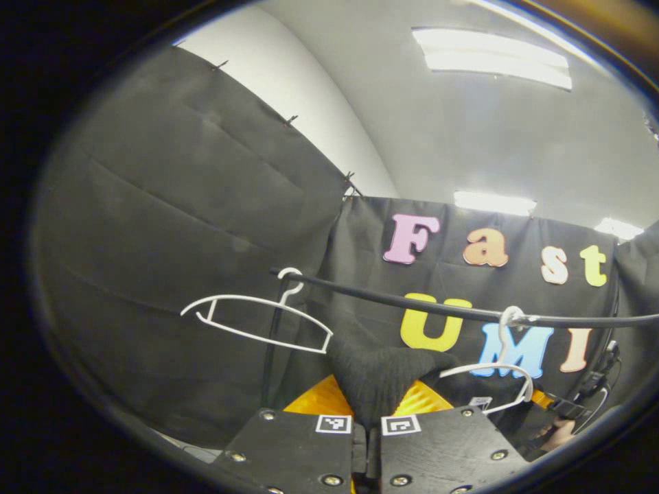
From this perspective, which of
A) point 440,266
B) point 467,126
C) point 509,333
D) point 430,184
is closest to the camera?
point 509,333

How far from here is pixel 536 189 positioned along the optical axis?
1766 mm

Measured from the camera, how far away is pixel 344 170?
1691mm

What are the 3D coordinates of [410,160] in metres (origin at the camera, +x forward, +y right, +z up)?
(2.618, 1.049, 1.358)

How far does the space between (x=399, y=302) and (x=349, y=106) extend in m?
2.60

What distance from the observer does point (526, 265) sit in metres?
0.74

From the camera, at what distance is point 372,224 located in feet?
4.39

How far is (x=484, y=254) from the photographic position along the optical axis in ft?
3.01

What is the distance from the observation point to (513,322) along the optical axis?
20.9cm

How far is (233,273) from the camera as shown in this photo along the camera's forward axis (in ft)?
2.84

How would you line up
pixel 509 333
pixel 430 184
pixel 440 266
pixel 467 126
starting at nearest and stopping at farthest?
pixel 509 333
pixel 440 266
pixel 467 126
pixel 430 184

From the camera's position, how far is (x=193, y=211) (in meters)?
0.72

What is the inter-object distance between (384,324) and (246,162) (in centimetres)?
110.7

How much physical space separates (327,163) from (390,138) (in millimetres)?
1541

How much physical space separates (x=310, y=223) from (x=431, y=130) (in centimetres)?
198.5

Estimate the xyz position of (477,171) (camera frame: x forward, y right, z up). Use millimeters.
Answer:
(2192, 1852, 1145)

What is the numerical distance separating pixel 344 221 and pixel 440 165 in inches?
78.40

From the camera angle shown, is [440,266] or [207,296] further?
[440,266]

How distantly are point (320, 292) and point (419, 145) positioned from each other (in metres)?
2.35

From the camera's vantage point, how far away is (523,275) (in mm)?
734

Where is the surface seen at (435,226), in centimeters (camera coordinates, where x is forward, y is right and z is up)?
(113.9, 60.0, 14.0)

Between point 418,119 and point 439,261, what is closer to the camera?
point 439,261

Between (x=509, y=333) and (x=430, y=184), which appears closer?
(x=509, y=333)
